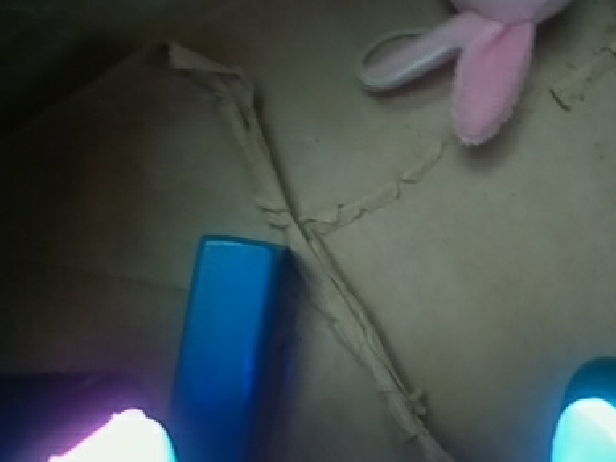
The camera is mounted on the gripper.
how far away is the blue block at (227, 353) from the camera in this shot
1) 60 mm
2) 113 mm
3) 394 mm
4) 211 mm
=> 2
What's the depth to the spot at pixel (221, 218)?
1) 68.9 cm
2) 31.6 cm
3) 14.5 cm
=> 3
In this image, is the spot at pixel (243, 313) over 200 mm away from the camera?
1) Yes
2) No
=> 2
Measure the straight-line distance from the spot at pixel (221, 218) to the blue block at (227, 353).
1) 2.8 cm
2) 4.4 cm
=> 2
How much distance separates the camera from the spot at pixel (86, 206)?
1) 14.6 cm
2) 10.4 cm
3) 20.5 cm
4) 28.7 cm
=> 1
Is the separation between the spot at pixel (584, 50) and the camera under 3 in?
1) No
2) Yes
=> 1
